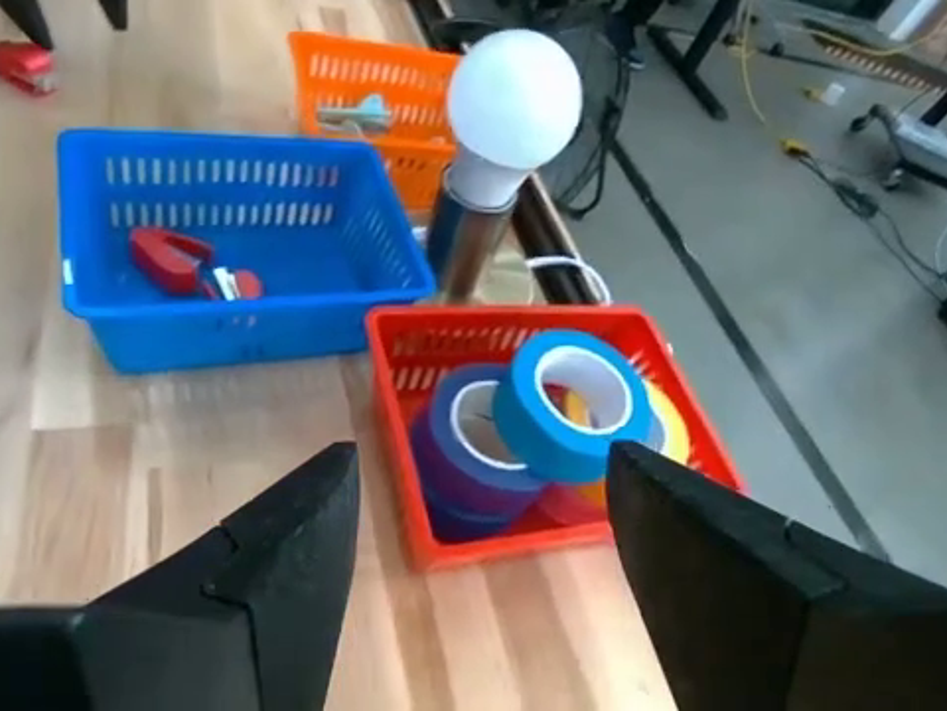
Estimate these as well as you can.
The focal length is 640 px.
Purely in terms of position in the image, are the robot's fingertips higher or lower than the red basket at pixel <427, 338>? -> Lower
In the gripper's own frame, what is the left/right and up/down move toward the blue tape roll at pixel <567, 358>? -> Right: 46 mm, down: 40 mm
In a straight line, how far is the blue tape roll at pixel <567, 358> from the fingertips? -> 169 mm
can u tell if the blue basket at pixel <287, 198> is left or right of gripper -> Left
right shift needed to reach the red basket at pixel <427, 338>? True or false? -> False
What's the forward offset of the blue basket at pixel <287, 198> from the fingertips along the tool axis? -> 264 mm
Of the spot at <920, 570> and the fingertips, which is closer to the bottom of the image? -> The spot at <920, 570>
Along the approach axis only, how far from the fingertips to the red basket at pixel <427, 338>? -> 188 mm
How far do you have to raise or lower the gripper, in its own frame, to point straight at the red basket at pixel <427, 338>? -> Down: 42 mm
